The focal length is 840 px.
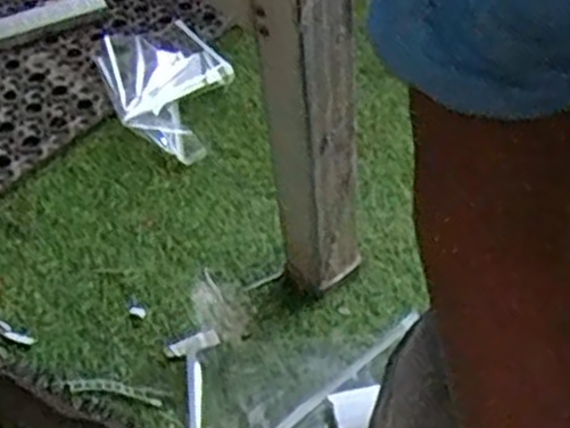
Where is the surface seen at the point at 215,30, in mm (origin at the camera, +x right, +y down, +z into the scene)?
(-81, -215, 977)

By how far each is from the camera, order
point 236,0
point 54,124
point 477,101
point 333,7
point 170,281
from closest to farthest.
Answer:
1. point 477,101
2. point 333,7
3. point 170,281
4. point 54,124
5. point 236,0

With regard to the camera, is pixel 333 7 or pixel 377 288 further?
pixel 377 288

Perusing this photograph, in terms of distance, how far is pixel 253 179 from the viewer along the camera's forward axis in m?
0.829

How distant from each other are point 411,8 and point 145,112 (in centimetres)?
51.7

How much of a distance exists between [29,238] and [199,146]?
0.195 m

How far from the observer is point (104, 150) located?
838mm

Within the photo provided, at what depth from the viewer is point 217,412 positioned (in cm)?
64.8

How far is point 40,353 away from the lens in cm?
67.8

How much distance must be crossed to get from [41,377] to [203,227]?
0.747 ft

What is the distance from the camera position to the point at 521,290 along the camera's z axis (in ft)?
1.257

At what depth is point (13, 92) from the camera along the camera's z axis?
883mm

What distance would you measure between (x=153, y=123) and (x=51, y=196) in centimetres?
12.9

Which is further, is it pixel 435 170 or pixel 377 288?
pixel 377 288

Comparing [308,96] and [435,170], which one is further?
[308,96]

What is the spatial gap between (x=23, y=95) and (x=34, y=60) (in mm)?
57

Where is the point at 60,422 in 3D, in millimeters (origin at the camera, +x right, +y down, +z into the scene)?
(-150, 140, 568)

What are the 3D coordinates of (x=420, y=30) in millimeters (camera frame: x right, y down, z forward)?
(60, -81, 372)

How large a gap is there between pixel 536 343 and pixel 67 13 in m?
0.748

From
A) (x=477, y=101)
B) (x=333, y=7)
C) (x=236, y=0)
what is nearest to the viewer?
(x=477, y=101)

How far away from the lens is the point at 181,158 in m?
0.838

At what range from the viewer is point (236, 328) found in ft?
2.323

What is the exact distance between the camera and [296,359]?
686mm
